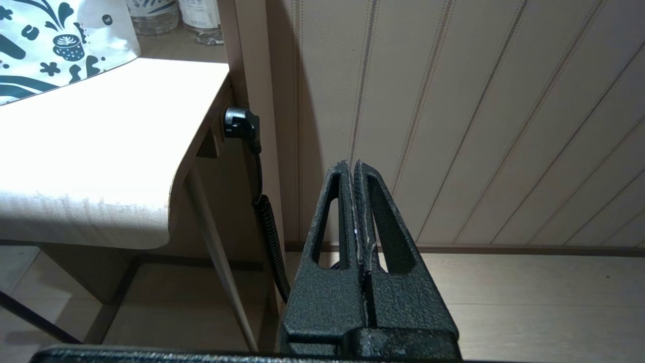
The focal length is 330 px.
<question>I want to know how far the surface at 164,152 is from the camera. (in centimetres) Round it. Reply in plain English.</question>
<answer>The surface at 164,152 is at a depth of 28 cm.</answer>
<question>I want to know how far the surface at 591,71 is from the camera. (in centimetres) Round it. Reply in plain English.</question>
<answer>The surface at 591,71 is at a depth of 62 cm.</answer>
<question>I want to know how far the surface at 152,199 is from the camera. (in centimetres) Round it. Reply in plain English.</question>
<answer>The surface at 152,199 is at a depth of 26 cm.</answer>
<question>I want to know how far the surface at 262,317 is from the camera. (in centimetres) Round it. Reply in plain English.</question>
<answer>The surface at 262,317 is at a depth of 98 cm.</answer>
<question>I want to know how far the surface at 150,88 is from the camera. (in centimetres) Round it. Reply in plain English.</question>
<answer>The surface at 150,88 is at a depth of 32 cm.</answer>
<question>I want to know how far the surface at 101,310 is from the camera. (in centimetres) Round it. Reply in plain English.</question>
<answer>The surface at 101,310 is at a depth of 99 cm.</answer>
